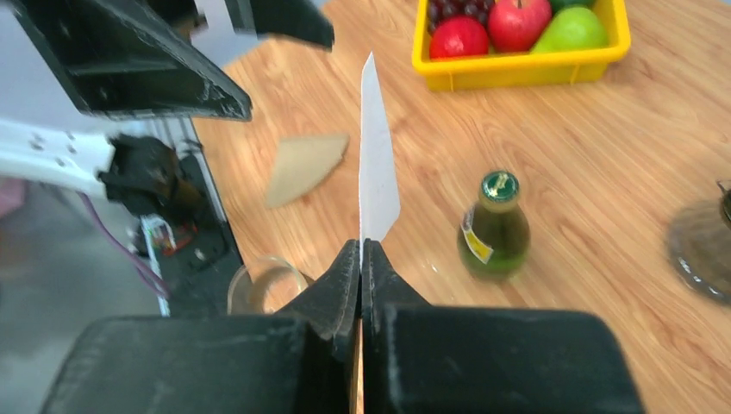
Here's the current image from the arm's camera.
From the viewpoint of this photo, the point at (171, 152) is 18.4 inches away.
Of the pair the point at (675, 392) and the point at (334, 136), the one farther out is the point at (334, 136).
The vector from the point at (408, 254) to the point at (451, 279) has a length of 2.3 inches.
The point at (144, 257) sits 21.6 inches from the camera.
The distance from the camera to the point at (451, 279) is 16.6 inches.
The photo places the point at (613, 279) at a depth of 14.8 inches.
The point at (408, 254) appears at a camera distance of 17.6 inches.
